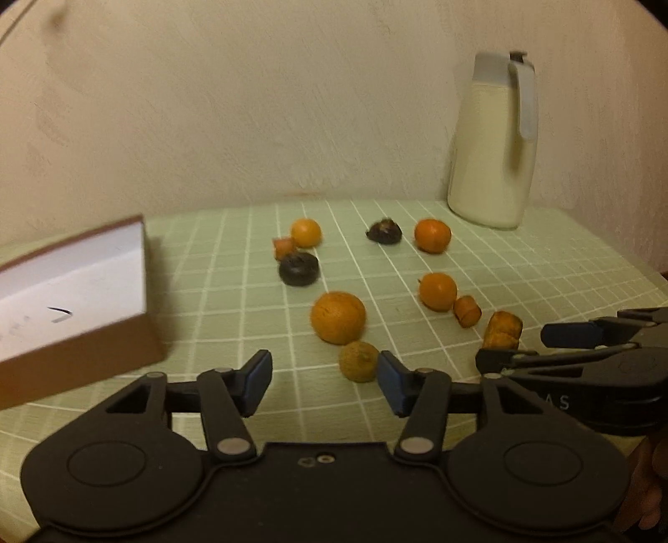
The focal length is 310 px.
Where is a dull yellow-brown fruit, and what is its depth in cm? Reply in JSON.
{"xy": [358, 359], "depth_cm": 18.9}
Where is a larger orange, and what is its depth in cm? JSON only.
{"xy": [432, 232], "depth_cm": 32.8}
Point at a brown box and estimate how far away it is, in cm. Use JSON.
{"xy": [75, 313], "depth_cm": 23.3}
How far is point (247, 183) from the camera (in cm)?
45.7
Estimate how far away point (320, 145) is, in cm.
44.6
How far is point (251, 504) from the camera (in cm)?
4.4
